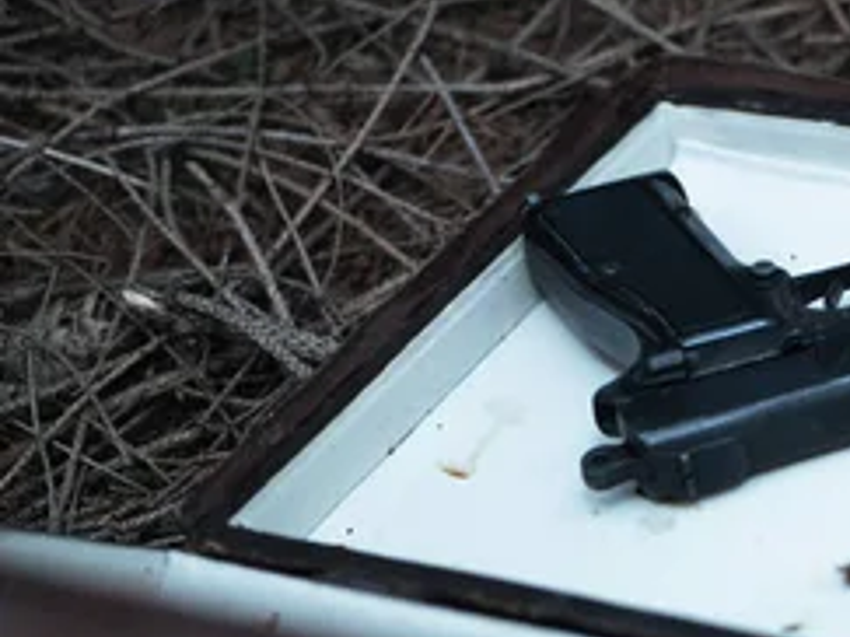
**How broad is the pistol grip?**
5.3 centimetres

